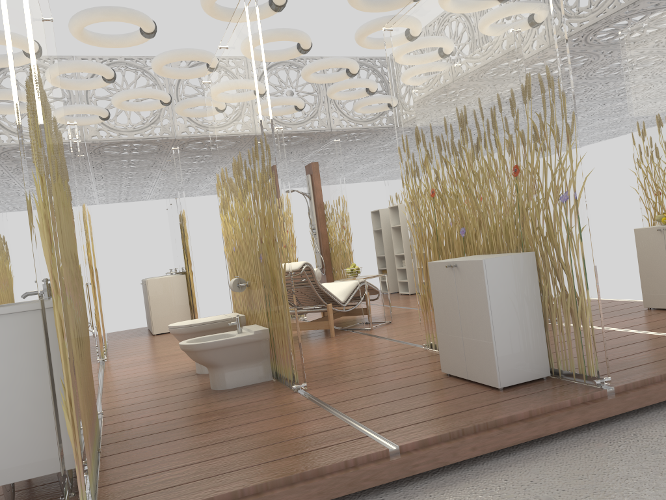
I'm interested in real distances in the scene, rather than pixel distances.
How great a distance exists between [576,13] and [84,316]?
222 inches

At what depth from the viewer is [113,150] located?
8.75 meters

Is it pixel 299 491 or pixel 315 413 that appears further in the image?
pixel 315 413

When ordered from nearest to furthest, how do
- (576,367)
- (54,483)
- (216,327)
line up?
(54,483)
(576,367)
(216,327)

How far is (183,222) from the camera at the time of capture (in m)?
8.20

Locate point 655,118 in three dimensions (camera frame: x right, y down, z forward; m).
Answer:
(2.94, -1.19, 5.26)

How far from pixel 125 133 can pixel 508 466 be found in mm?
7285

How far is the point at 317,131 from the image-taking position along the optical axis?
366 inches

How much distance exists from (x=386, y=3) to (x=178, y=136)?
4.30 meters

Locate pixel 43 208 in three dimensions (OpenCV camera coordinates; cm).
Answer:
(-107, -16, 213)

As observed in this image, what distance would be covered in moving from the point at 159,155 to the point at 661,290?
24.7 ft

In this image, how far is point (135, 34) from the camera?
5.27 metres

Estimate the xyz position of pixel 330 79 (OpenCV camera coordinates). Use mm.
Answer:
(-29, -2155, 7310)

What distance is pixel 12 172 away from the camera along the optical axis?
9.37m

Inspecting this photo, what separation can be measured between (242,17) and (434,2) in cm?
130

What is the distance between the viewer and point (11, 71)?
2035 mm

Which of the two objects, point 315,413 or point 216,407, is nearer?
point 315,413

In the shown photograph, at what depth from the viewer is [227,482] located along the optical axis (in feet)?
7.72

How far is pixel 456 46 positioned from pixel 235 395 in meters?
2.72

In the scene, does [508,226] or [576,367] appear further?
[508,226]

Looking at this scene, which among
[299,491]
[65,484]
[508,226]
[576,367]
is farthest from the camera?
[508,226]

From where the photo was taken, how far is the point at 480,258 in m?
3.25

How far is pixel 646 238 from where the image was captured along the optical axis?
506 cm
